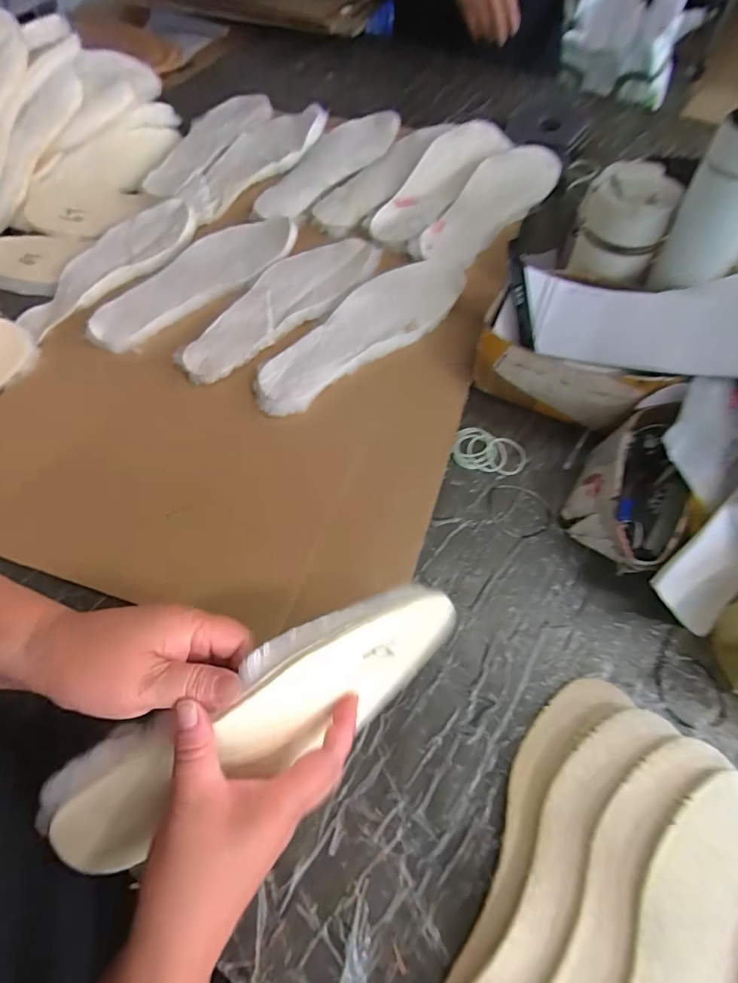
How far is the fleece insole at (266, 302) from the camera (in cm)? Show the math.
Opposite edges: (180, 366), (371, 244)
Physical span ≈ 27.4 cm
Apparent span = √((371 − 180)² + (366 − 244)²) = 227 px
Focal length ≈ 470 px
Distance = focal length × physical span ÷ apparent span = 470 × 27.4 ÷ 227 = 56.7 cm
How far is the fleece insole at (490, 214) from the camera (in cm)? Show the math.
Opposite edges: (425, 259), (548, 148)
Physical span ≈ 22.7 cm
Apparent span = √((548 − 425)² + (259 − 148)²) = 166 px
Distance = focal length × physical span ÷ apparent span = 470 × 22.7 ÷ 166 = 64.3 cm
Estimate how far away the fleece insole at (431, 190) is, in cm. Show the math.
Opposite edges: (374, 239), (493, 124)
Physical span ≈ 23.2 cm
Apparent span = √((493 − 374)² + (239 − 124)²) = 165 px
Distance = focal length × physical span ÷ apparent span = 470 × 23.2 ÷ 165 = 66.1 cm
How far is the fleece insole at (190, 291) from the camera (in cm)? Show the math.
Opposite edges: (89, 339), (292, 222)
Physical span ≈ 29.6 cm
Apparent span = √((292 − 89)² + (339 − 222)²) = 234 px
Distance = focal length × physical span ÷ apparent span = 470 × 29.6 ÷ 234 = 59.5 cm
